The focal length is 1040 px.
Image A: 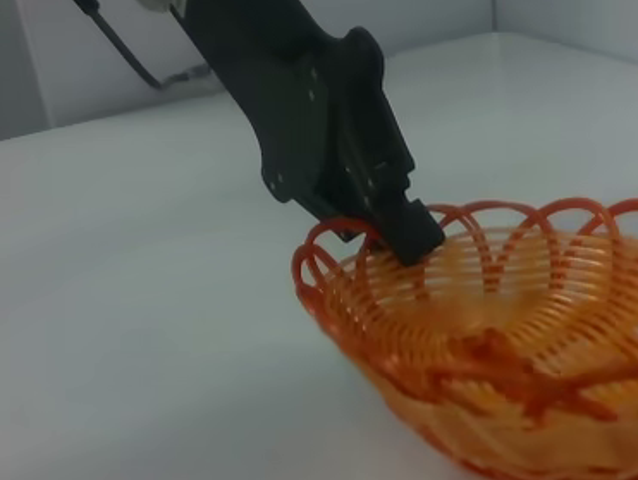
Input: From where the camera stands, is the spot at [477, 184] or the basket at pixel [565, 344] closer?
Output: basket at pixel [565, 344]
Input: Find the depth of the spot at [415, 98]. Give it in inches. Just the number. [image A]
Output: 30.7
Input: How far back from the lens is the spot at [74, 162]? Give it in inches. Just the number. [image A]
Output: 29.2
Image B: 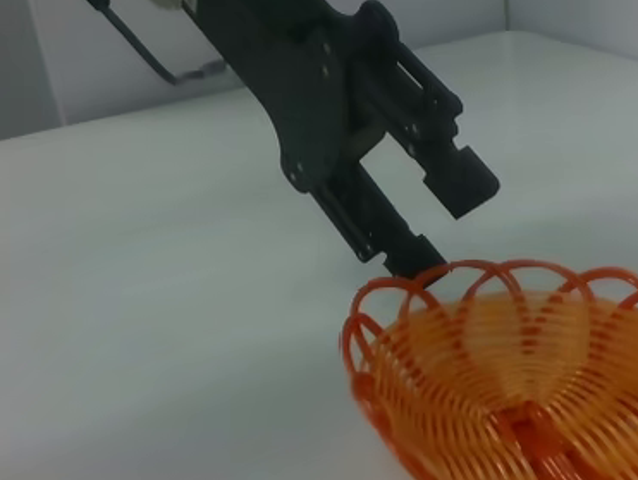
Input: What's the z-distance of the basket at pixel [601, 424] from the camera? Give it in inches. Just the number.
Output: 13.3
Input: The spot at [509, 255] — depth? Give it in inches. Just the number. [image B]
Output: 19.5
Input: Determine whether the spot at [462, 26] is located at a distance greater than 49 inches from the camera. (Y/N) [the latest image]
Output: N.
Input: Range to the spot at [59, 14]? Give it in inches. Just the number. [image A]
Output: 32.7
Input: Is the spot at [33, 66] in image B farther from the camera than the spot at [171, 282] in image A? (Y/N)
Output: Y.
